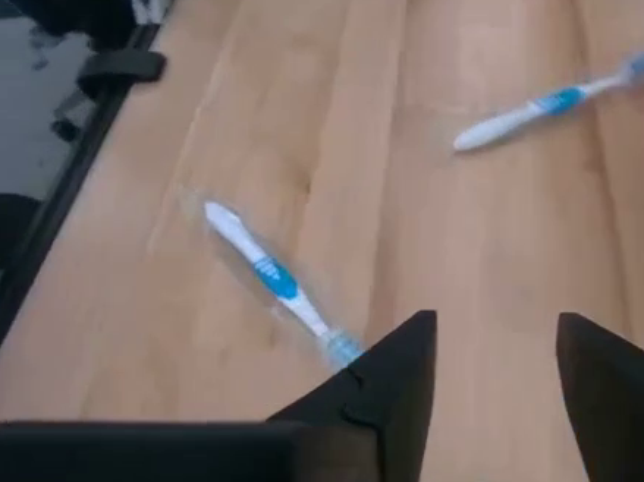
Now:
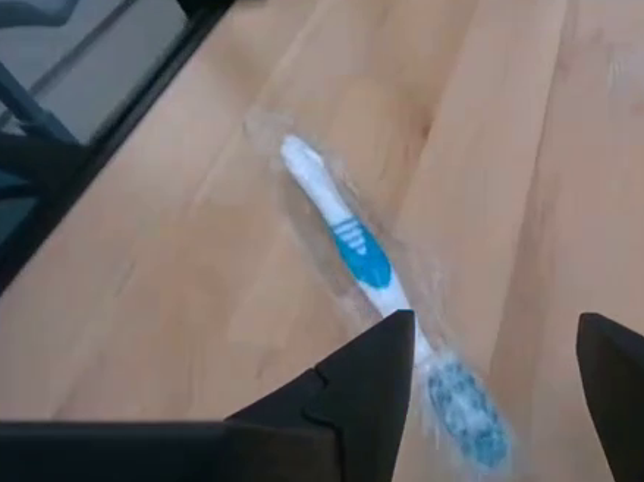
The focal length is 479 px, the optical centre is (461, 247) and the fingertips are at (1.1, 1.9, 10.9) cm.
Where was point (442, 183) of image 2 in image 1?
[322, 224]
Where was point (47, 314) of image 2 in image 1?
[47, 350]
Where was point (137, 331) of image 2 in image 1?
[125, 351]
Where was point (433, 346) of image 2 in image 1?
[328, 326]
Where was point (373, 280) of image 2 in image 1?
[286, 294]
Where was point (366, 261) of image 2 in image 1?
[280, 283]
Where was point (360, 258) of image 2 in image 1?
[276, 281]
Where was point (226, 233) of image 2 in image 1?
[177, 278]
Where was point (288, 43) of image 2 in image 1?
[188, 123]
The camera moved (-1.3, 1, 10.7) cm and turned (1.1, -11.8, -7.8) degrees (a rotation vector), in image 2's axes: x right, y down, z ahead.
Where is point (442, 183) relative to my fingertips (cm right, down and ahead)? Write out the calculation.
Match in image 1: (322, 224)
Lens distortion: small
Corrected for the turn = (322, 224) rotated by (-1.1, 11.8, 7.8) degrees = (428, 222)
Shift in y = 222 - 183 = 39 px
Pixels from centre = 222 - 247 = -25 px
Depth = (focal length * move down - pixels from centre * move ahead) / shift = (479 * 1 - (-25) * 10.7) / 39 = (479 - (-267.5)) / 39 = 746.5 / 39 = 19.1 cm
Right of the camera = (x - centre x) * depth / focal length = (442 - 461) * 19.1 / 479 = -0.8 cm
Down from the camera = (y - centre y) * depth / focal length = (183 - 247) * 19.1 / 479 = -2.6 cm
From the fingertips = (right, down, depth) - fingertips = (-0.8, -2.6, 19.1) - (1.1, 1.9, 10.9) = (-1.9, -4.5, 8.2) cm
Between the fingers? no
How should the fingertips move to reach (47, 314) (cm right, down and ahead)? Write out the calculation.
Match in image 1: (47, 350)
Lens distortion: small
Corrected for the turn = (47, 350) rotated by (-1.1, 11.8, 7.8) degrees = (185, 301)
Shift in x = 185 - 47 = 138 px
Pixels from centre = 185 - 461 = -276 px
Depth = (focal length * move right - pixels from centre * move ahead) / shift = (479 * (-1.3) - (-276) * 10.7) / 138 = (-622.7 - (-2953.2)) / 138 = 2330.5 / 138 = 16.9 cm
Right of the camera ~ -14.8 cm
Down from the camera ~ 2.4 cm
From the fingertips = (right, down, depth) - fingertips = (-14.8, 2.4, 16.9) - (1.1, 1.9, 10.9) = (-15.9, 0.5, 6.0) cm
Between the fingers? no
